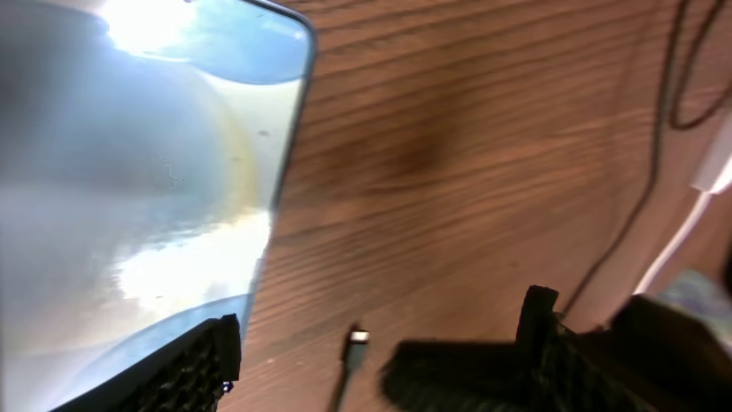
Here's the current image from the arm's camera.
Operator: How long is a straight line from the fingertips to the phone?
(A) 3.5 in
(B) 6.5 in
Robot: A
